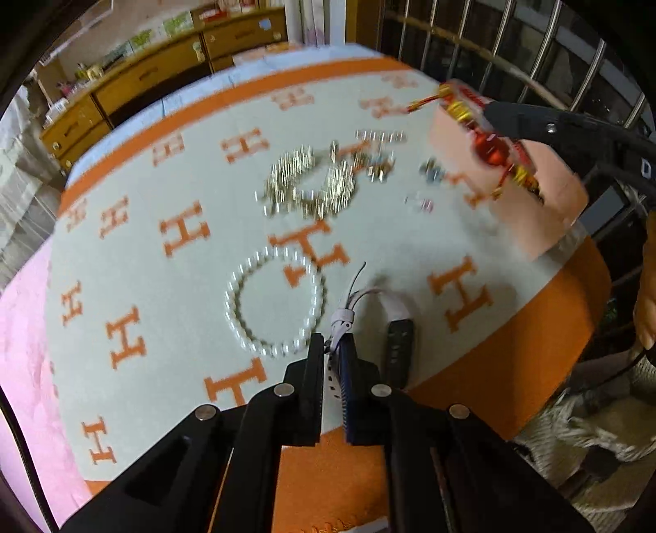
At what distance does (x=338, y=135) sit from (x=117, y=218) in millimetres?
263

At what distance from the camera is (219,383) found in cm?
15.0

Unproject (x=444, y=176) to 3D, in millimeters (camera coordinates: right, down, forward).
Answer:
(115, -99, 214)

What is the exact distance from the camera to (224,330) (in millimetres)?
163

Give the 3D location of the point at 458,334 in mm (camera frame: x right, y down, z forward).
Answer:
(94, 40, 159)

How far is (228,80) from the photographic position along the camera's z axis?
0.317 metres

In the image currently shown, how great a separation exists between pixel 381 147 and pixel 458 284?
0.154m

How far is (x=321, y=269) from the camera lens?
0.179 metres

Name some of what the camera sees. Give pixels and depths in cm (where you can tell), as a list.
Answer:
- pink sheet (25,336)
- orange-and-white H-pattern blanket (164,287): 17.5 cm
- white-strap watch (394,308): 16.7 cm
- metal railing (545,42)
- pink tray (533,197): 14.5 cm
- white pearl bracelet (275,304)

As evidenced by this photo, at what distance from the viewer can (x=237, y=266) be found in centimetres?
18.1

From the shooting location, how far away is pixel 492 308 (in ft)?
0.541

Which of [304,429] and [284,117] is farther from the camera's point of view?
[284,117]

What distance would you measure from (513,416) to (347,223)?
0.673ft

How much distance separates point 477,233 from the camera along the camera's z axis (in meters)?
0.190

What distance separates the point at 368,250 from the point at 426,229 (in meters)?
0.053

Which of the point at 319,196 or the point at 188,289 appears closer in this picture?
the point at 188,289

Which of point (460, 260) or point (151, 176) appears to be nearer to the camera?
point (460, 260)

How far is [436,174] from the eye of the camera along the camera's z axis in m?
0.210
